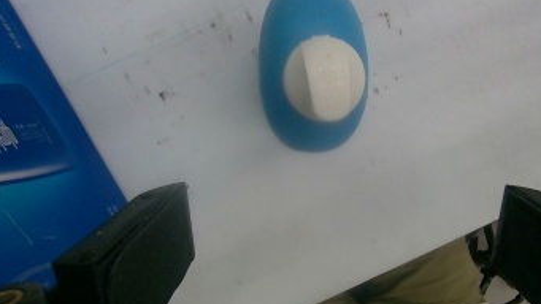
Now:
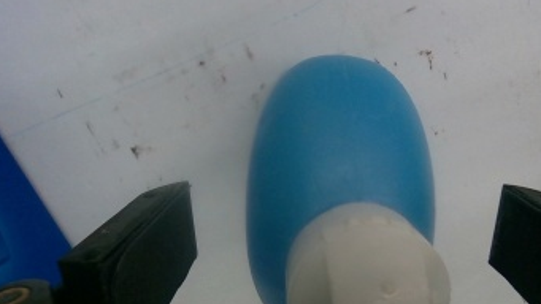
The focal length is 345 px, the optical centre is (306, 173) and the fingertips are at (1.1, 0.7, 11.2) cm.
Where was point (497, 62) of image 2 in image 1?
[440, 21]
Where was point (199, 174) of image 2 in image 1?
[212, 114]
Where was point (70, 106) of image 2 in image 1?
[112, 61]
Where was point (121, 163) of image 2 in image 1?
[151, 106]
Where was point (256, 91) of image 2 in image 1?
[254, 46]
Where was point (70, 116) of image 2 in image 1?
[112, 68]
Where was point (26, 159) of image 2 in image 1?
[78, 103]
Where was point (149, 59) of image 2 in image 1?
[173, 22]
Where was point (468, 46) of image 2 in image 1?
[417, 9]
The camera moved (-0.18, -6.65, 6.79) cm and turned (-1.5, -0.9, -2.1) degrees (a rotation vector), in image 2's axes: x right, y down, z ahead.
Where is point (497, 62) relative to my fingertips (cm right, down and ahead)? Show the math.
Same point in image 1: (440, 21)
Lens distortion: small
Corrected for the turn = (440, 21) rotated by (1.5, 0.9, 2.1) degrees = (454, 14)
Parallax in y = 14 - 62 = -48 px
Pixels from centre = 14 - 173 = -159 px
Depth = (focal length * move down - pixels from centre * move ahead) / parallax = (345 * (-6.65) - (-159) * 6.79) / (-48) = (-2294.25 - (-1079.61)) / (-48) = -1214.64 / (-48) = 25.3 cm
Right of the camera ~ 14.2 cm
Down from the camera ~ -8.2 cm
From the fingertips = (right, down, depth) - fingertips = (14.2, -8.2, 25.3) - (1.1, 0.7, 11.2) = (13.1, -8.9, 14.1) cm
Between the fingers? no
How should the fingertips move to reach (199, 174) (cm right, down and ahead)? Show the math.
Same point in image 1: (212, 114)
Lens distortion: small
Corrected for the turn = (212, 114) rotated by (1.5, 0.9, 2.1) degrees = (220, 102)
Parallax in y = 102 - 174 = -72 px
Pixels from centre = 102 - 173 = -71 px
Depth = (focal length * move down - pixels from centre * move ahead) / parallax = (345 * (-6.65) - (-71) * 6.79) / (-72) = (-2294.25 - (-482.09)) / (-72) = -1812.16 / (-72) = 25.2 cm
Right of the camera = (x - centre x) * depth / focal length = (199 - 306) * 25.2 / 345 = -7.8 cm
Down from the camera = (y - centre y) * depth / focal length = (174 - 173) * 25.2 / 345 = 0.1 cm
From the fingertips = (right, down, depth) - fingertips = (-7.8, 0.1, 25.2) - (1.1, 0.7, 11.2) = (-8.9, -0.6, 14.0) cm
Between the fingers? no
